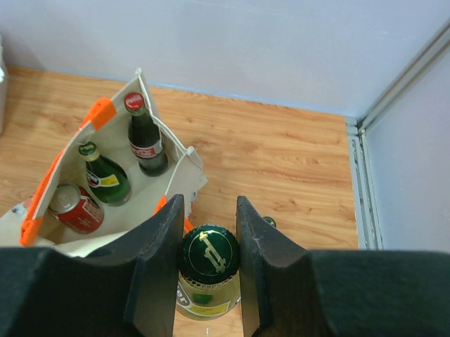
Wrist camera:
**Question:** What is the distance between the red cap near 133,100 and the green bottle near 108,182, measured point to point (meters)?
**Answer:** Around 0.164m.

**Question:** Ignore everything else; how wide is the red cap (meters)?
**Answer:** Around 0.025m.

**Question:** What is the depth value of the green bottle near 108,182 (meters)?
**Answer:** Around 0.460m.

